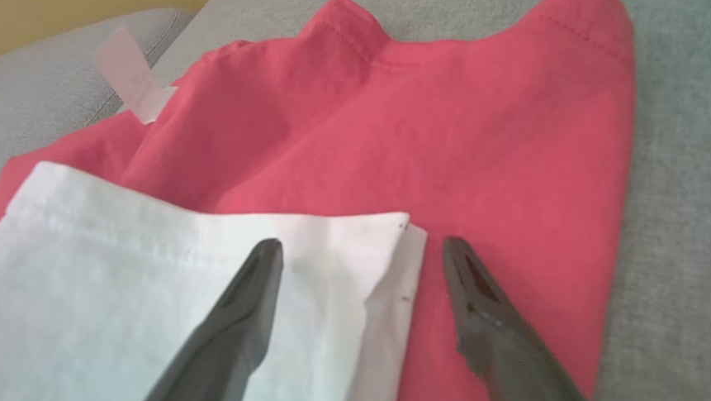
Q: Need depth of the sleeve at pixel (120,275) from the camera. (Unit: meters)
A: Roughly 0.115 m
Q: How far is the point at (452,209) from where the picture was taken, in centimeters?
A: Roughly 11.5 cm
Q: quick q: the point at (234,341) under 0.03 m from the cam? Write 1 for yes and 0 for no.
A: 0
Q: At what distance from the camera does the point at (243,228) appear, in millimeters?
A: Roughly 121 mm
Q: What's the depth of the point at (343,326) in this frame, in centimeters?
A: Roughly 9.6 cm
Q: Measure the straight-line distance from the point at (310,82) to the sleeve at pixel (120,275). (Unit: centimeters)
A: Roughly 9.9 cm
